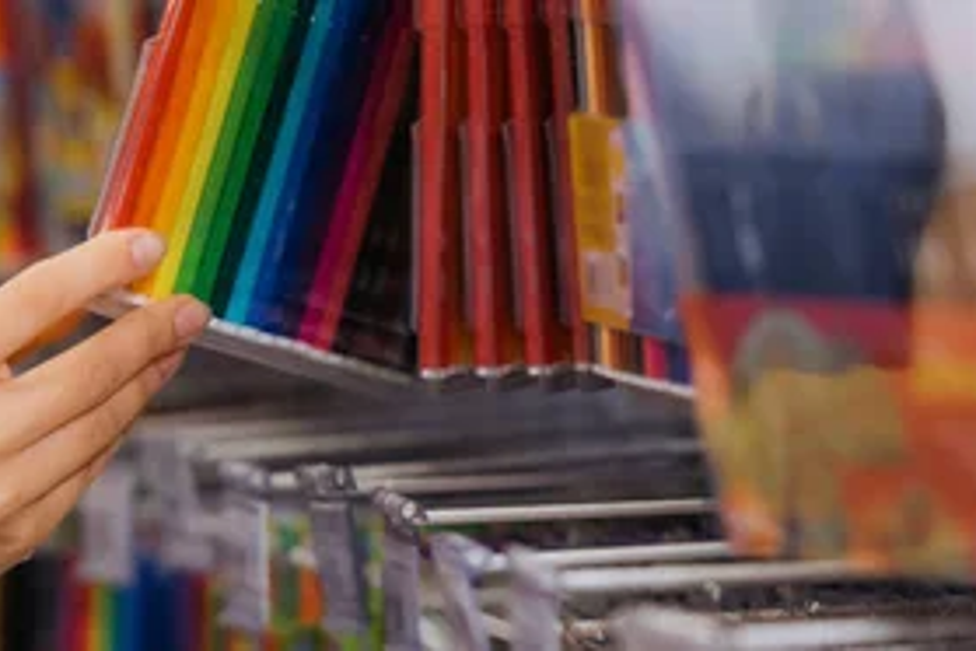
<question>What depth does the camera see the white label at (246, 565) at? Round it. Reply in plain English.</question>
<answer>The camera is 102 cm from the white label at (246, 565).</answer>
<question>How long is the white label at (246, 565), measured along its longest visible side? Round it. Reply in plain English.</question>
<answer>around 5 cm</answer>
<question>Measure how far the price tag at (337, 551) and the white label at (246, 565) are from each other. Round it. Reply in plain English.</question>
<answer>The distance is about 9 cm.</answer>
